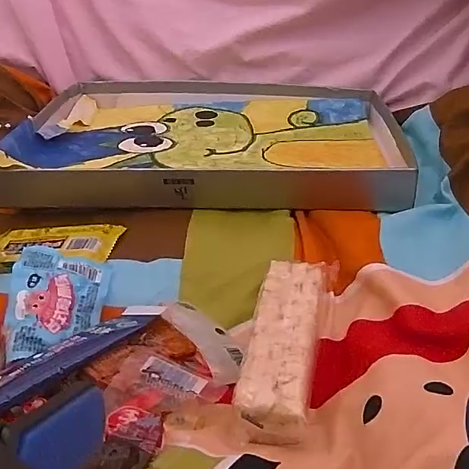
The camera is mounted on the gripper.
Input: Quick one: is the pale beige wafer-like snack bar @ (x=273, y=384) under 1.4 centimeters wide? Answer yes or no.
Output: No.
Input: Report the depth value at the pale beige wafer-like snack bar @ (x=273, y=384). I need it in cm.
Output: About 27.0 centimeters.
